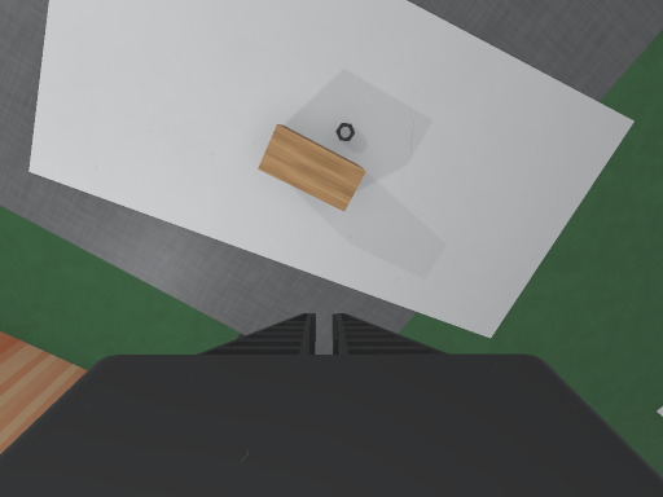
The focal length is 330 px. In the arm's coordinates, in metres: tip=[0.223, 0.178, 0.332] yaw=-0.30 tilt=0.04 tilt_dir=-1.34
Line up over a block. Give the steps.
Block: pixel (311, 167)
Going straight down, the gripper lands at: (320, 192)
Error right in the picture ≈ -0.009 m
Error up in the picture ≈ 0.037 m
Picture right, in the arm's axes = (cos(yaw), sin(yaw)) = (cos(-0.30), sin(-0.30)) = (0.955, -0.296)
Picture up, in the arm's axes = (-sin(yaw), cos(yaw)) = (0.296, 0.955)
Move = error right · picture right + error up · picture up = -0.009 · (0.955, -0.296) + 0.037 · (0.296, 0.955) = (0.002, 0.038) m
Goal = tip + move = (0.223, 0.178) + (0.002, 0.038) = (0.225, 0.216) m
Distance to move = √(0.002² + 0.038²) = 0.038 m
Lined up before the move (within 0.02 m)? 0.038 ≥ 0.02, so no
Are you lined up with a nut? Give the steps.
Nut: pixel (351, 131)
Going straight down, the gripper lands at: (320, 192)
Error right in the picture ≈ 0.035 m
Error up in the picture ≈ 0.073 m
Picture right, in the arm's axes = (cos(yaw), sin(yaw)) = (cos(-0.30), sin(-0.30)) = (0.955, -0.296)
Picture up, in the arm's axes = (-sin(yaw), cos(yaw)) = (0.296, 0.955)
Move = error right · picture right + error up · picture up = 0.035 · (0.955, -0.296) + 0.073 · (0.296, 0.955) = (0.055, 0.059) m
Goal = tip + move = (0.223, 0.178) + (0.055, 0.059) = (0.278, 0.237) m
Distance to move = √(0.055² + 0.059²) = 0.081 m
Lined up (within 0.02 m)? 0.081 ≥ 0.02, so no
